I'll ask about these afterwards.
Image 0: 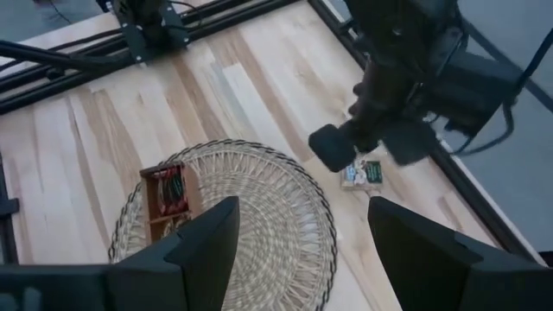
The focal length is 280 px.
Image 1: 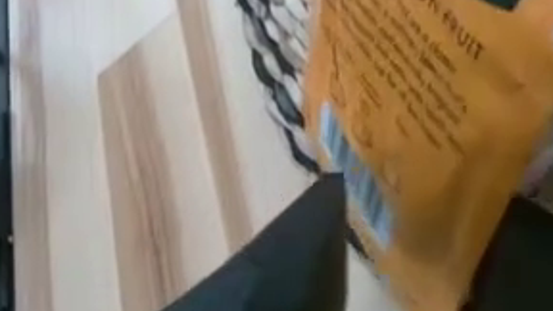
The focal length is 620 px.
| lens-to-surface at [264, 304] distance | 6.5 cm |
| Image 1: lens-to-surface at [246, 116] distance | 17.2 cm |
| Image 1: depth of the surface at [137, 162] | 20.0 cm |
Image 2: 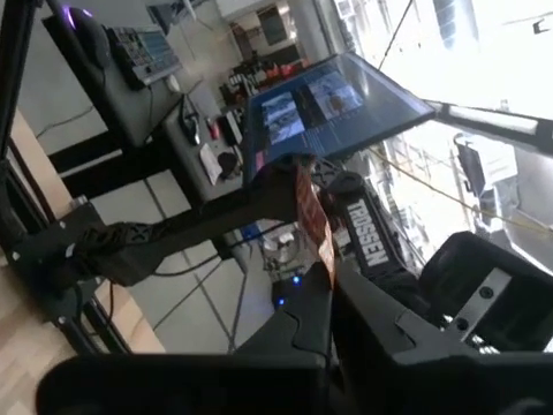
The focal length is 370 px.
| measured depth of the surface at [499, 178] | 374.8 cm |
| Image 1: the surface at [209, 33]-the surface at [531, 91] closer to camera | The surface at [531, 91] |
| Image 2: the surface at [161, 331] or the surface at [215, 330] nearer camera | The surface at [161, 331] |
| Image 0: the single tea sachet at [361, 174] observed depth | 51.3 cm |
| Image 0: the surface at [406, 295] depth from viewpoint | 8.1 cm |
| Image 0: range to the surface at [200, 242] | 6.9 cm |
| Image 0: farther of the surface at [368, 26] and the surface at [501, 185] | The surface at [501, 185] |
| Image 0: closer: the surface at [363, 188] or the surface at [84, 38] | The surface at [363, 188] |
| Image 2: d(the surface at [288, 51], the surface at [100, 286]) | 448.6 cm |
